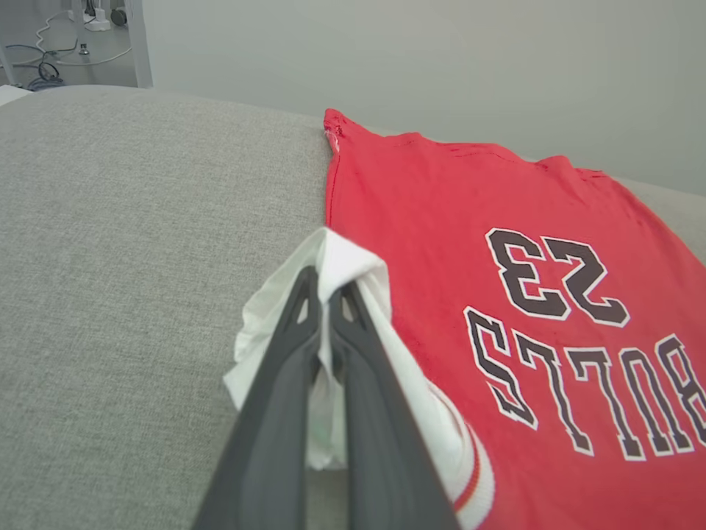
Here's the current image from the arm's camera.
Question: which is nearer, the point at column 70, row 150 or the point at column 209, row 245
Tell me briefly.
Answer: The point at column 209, row 245 is closer.

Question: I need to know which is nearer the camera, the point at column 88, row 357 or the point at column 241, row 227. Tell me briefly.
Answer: The point at column 88, row 357 is closer to the camera.

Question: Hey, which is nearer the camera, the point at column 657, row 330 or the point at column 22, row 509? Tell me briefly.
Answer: Pretty sure it's the point at column 22, row 509.

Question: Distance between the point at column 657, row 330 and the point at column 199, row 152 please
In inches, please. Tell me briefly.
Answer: About 14.1in.

